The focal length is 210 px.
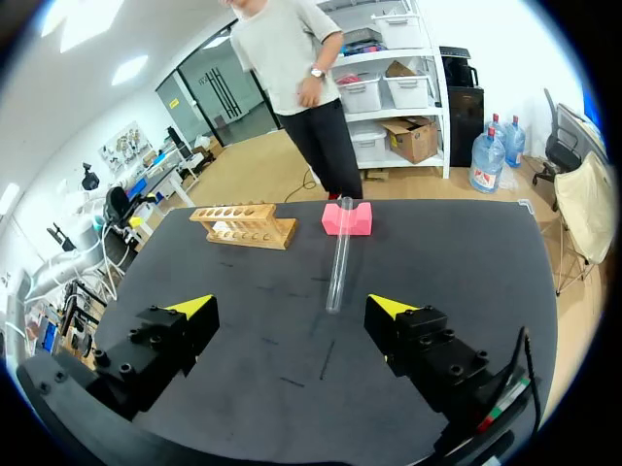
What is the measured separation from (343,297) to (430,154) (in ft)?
4.88

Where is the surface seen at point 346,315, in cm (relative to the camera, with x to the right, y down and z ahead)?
(6.6, 12.2, 25.8)

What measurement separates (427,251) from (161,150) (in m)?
4.67

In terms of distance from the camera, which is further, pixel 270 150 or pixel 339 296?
pixel 270 150

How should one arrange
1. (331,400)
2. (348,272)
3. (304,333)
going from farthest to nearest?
1. (348,272)
2. (304,333)
3. (331,400)

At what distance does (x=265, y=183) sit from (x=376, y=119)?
51.30 inches

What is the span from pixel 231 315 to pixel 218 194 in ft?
7.83

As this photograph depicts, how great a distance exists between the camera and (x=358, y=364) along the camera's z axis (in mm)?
205

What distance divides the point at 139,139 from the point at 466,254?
5.36m

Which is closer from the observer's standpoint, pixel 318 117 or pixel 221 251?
pixel 221 251

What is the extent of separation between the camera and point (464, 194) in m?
1.09

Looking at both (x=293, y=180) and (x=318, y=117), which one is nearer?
(x=318, y=117)

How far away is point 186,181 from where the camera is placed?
343.9cm

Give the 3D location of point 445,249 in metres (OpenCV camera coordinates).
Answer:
(0.228, 0.036, 0.257)

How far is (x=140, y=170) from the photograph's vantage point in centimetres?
337.7

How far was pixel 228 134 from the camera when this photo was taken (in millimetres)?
3791

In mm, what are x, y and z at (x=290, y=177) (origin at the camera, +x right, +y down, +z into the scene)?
(-84, -509, 2077)

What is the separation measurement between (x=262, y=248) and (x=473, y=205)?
1.408 feet

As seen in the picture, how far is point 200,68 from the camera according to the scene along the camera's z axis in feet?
8.84

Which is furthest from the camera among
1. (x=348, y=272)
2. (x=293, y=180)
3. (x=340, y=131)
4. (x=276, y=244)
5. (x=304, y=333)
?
(x=293, y=180)

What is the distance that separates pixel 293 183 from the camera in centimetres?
197.3

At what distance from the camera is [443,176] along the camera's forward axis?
4.149 ft

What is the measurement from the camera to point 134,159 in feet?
10.94
